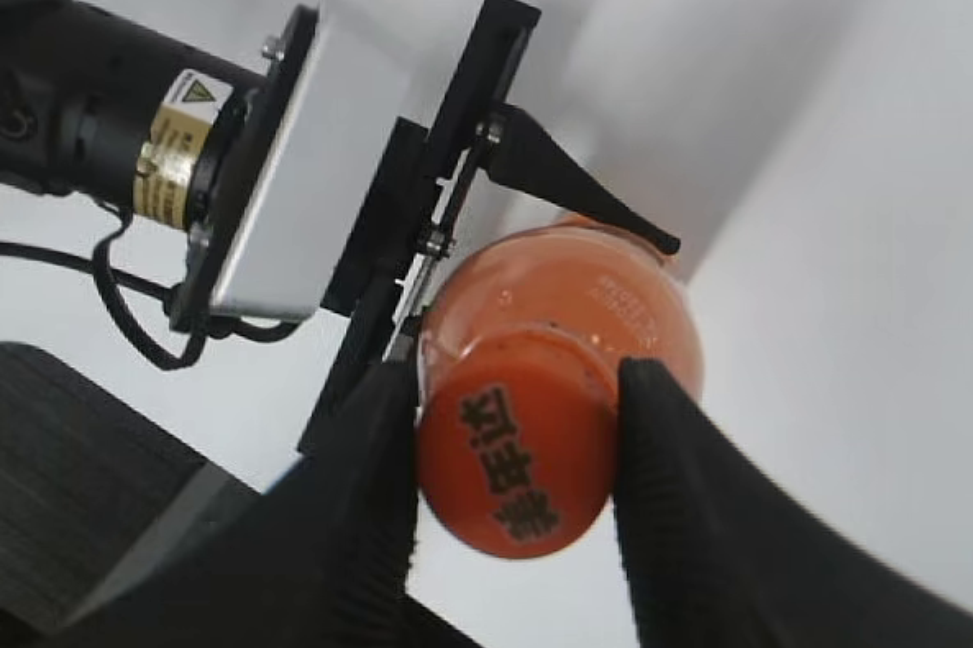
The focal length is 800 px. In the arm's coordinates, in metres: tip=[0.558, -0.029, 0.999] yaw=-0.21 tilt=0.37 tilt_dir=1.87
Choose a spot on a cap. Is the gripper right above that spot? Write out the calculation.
Cap: pixel (517, 458)
Where the gripper would land: (521, 423)
Gap right in the image ≈ 0.001 m
Gap up in the image ≈ -0.002 m
Image right, in the arm's axes = (cos(yaw), sin(yaw)) = (cos(-0.21), sin(-0.21)) = (0.978, -0.208)
Image up, in the arm's axes = (-sin(yaw), cos(yaw)) = (0.208, 0.978)
Move = gap right × image right + gap up × image up = 0.001 × (0.978, -0.208) + (-0.002) × (0.208, 0.978) = (0.001, -0.002) m
Goal = tip + move = (0.558, -0.029) + (0.001, -0.002) = (0.559, -0.031) m
Length of the move = √(0.001² + (-0.002)²) = 0.002 m
Lined up (within 0.02 m)? 0.002 < 0.02, so yes
